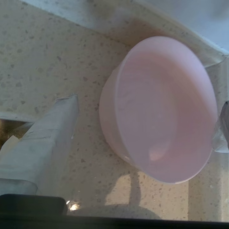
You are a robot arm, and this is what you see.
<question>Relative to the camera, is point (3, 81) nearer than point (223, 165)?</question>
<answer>Yes</answer>
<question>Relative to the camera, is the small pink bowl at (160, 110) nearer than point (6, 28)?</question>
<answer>No</answer>
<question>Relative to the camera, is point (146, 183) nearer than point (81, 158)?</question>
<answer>No</answer>
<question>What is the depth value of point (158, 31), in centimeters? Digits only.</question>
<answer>19.4</answer>
